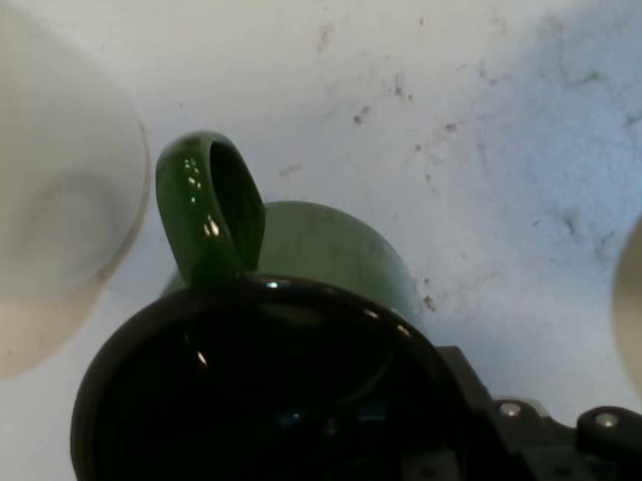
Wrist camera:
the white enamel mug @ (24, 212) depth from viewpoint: 22.1 cm
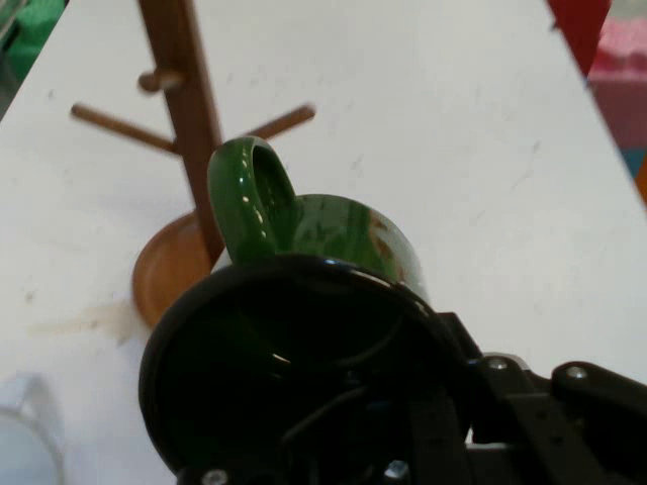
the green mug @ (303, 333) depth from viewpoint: 19.8 cm
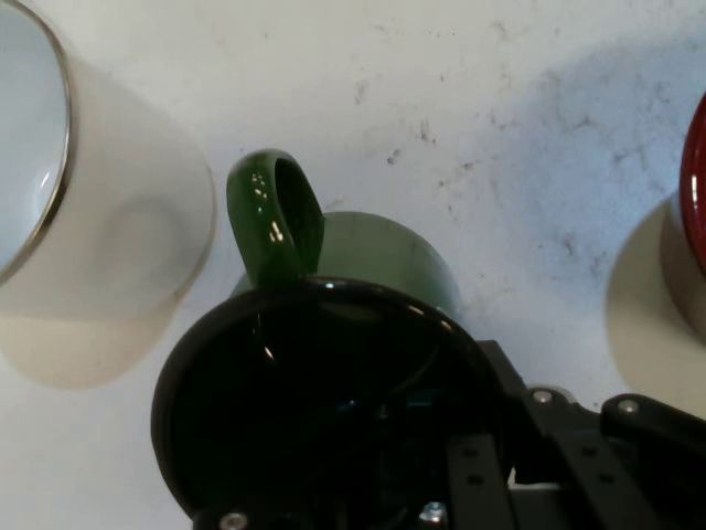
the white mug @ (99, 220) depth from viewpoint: 22.5 cm
